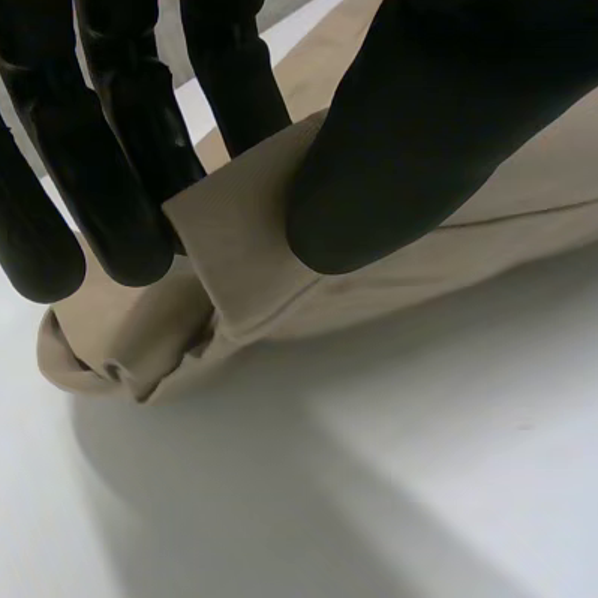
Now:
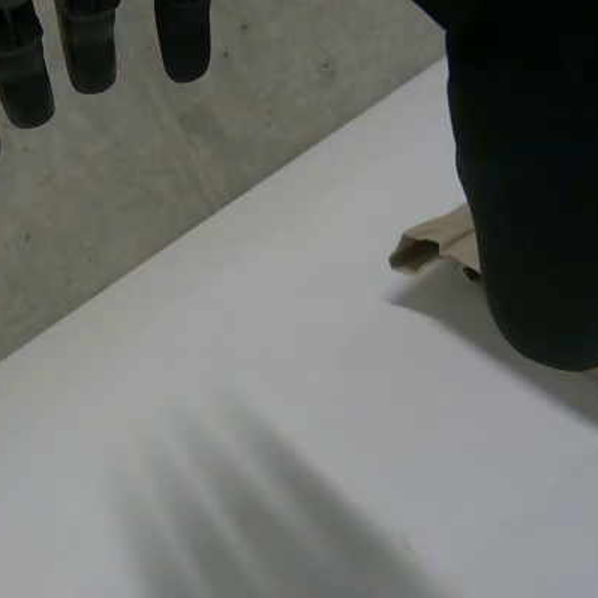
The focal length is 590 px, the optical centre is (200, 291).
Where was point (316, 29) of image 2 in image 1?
out of view
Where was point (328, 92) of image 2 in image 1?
out of view
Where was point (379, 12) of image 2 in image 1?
out of view
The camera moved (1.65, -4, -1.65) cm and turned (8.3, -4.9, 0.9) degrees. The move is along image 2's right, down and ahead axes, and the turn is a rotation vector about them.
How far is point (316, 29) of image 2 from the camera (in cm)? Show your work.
Match in image 1: out of view, so can't triangulate
Estimated depth: about 72.1 cm
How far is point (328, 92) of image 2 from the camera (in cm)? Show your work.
Match in image 1: out of view, so can't triangulate
Estimated depth: about 74.6 cm
